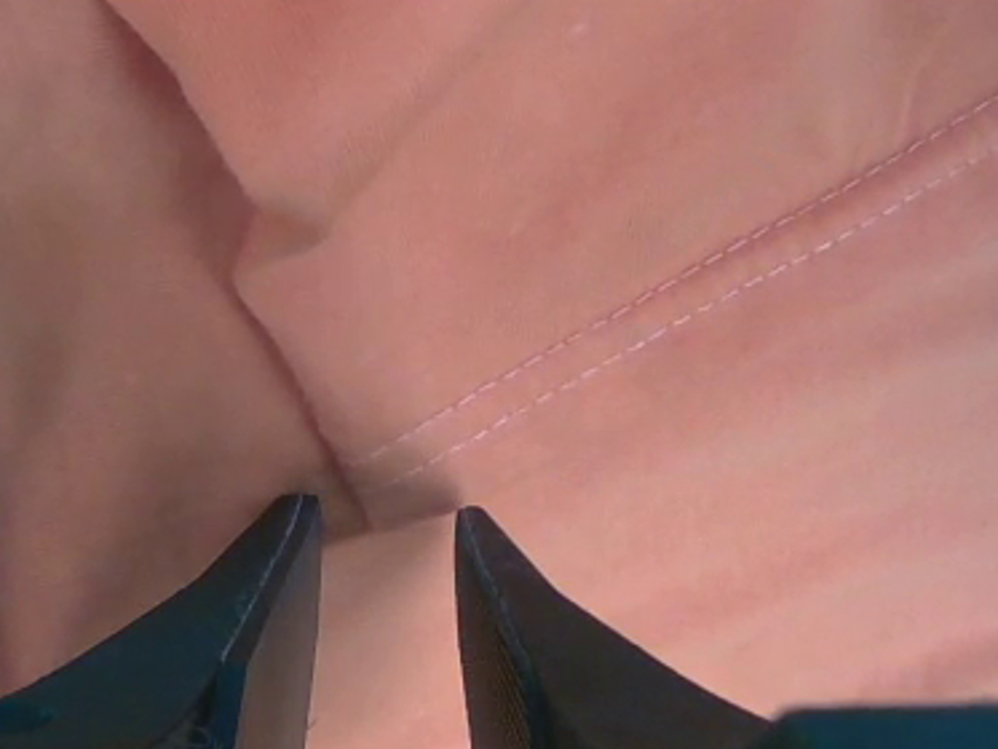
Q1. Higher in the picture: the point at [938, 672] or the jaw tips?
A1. the jaw tips

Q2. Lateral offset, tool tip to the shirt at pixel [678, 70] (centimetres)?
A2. right 3.8 cm

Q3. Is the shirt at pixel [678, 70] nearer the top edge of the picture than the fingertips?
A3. yes

